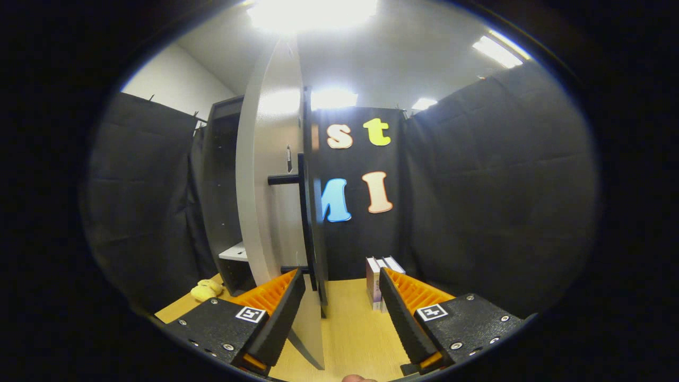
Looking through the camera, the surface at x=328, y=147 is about 90.5 centimetres away.
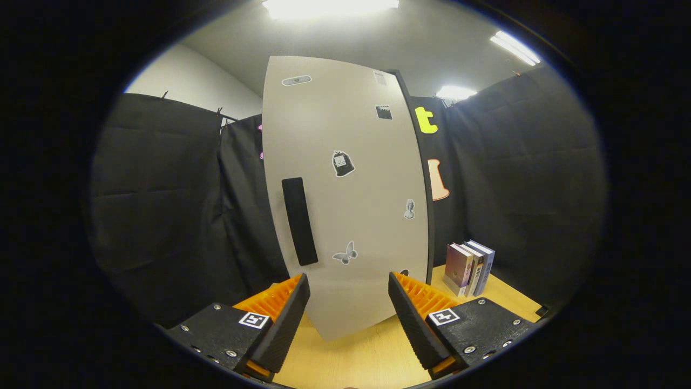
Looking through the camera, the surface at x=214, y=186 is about 79.8 centimetres away.
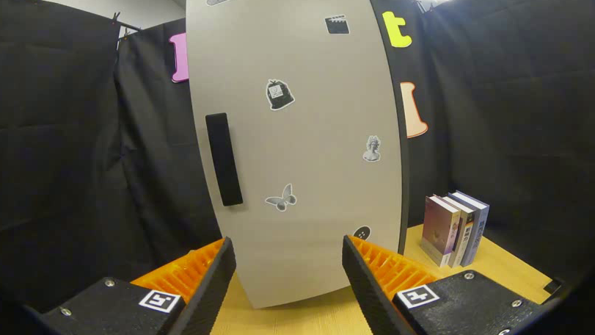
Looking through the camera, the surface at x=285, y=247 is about 34.5 centimetres away.
